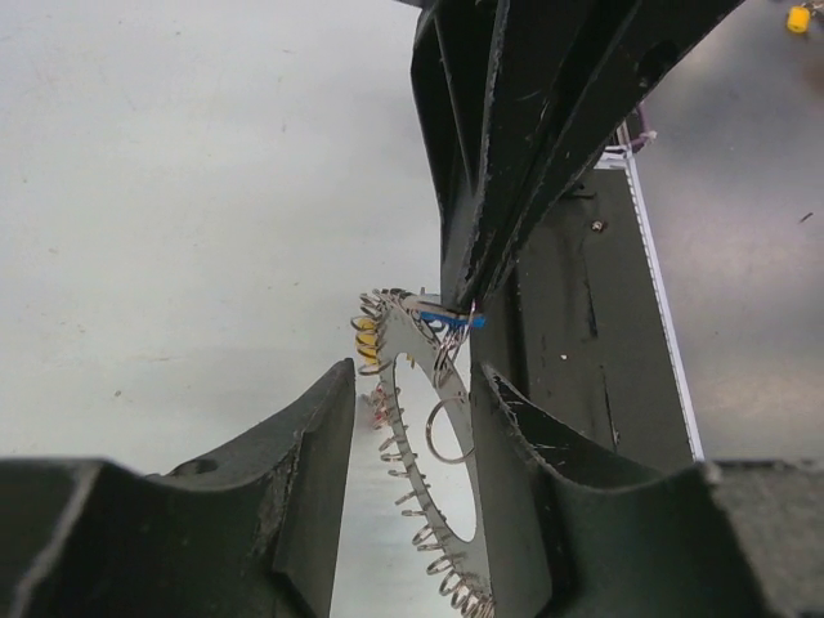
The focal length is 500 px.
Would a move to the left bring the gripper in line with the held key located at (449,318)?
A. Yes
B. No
B.
